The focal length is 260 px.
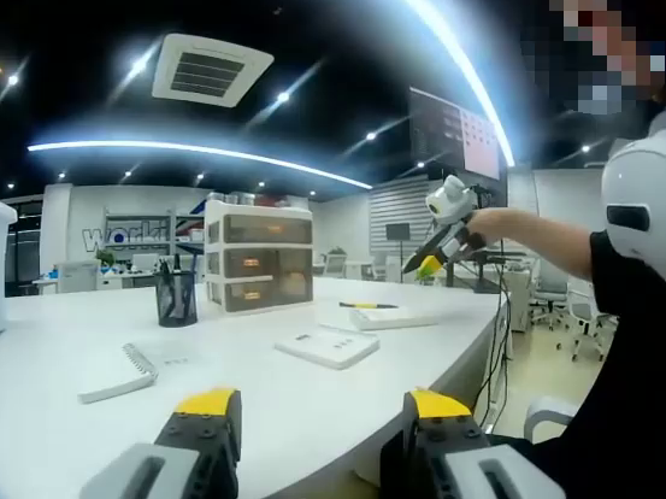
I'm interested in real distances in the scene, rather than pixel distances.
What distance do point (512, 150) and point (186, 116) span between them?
5.04 meters

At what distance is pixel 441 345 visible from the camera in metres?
0.30

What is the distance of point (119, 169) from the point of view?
11.085 ft

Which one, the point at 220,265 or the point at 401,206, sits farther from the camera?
the point at 401,206

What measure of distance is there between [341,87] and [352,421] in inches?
122.75

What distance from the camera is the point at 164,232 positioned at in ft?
14.34

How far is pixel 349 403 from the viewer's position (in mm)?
176

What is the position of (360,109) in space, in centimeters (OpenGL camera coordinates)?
(37.5, 185.9, -298.5)

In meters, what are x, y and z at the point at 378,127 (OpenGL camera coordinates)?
(0.685, 1.826, -3.438)

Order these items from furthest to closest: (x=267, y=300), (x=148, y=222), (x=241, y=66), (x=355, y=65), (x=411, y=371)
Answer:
(x=148, y=222), (x=355, y=65), (x=241, y=66), (x=267, y=300), (x=411, y=371)

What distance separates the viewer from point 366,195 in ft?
19.06

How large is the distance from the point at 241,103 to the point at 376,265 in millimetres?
3812

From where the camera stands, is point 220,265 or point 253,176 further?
point 253,176

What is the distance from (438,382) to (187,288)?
1.356ft

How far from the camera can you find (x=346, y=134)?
3658mm

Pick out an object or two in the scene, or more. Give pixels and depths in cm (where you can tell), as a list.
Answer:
- yellow pen [364, 305]
- pen holder [177, 294]: 37.9 cm
- spiral notebook [119, 373]: 16.0 cm

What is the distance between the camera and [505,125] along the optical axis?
2768 mm

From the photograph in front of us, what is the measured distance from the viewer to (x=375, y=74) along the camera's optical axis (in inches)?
89.49
